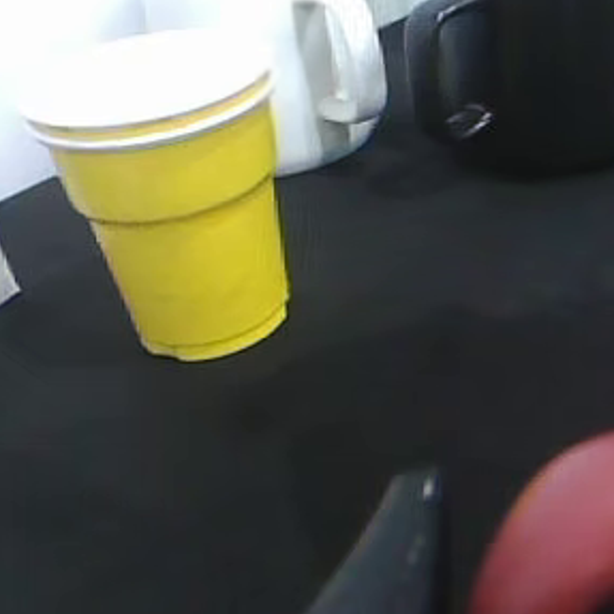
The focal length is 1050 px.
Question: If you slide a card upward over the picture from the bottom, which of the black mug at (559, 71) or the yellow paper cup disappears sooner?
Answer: The yellow paper cup.

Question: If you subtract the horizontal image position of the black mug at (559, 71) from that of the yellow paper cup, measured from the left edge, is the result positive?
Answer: No.

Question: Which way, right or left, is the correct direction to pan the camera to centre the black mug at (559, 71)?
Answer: Right.

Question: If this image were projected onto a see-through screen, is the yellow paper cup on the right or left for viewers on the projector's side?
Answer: Left.

